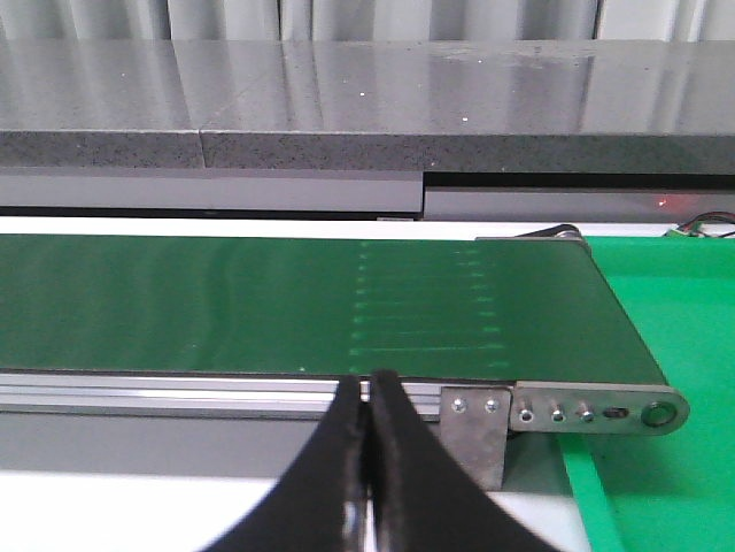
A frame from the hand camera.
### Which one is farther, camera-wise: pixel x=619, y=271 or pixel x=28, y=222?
pixel x=28, y=222

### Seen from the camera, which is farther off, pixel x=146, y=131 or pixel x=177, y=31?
Pixel x=177, y=31, I'd say.

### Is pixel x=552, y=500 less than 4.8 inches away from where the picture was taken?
No

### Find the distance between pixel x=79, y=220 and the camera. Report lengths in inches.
Around 23.3 inches.

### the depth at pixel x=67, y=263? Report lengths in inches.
The depth is 15.1 inches.

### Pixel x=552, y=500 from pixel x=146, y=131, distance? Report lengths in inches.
I'd say 19.0 inches.

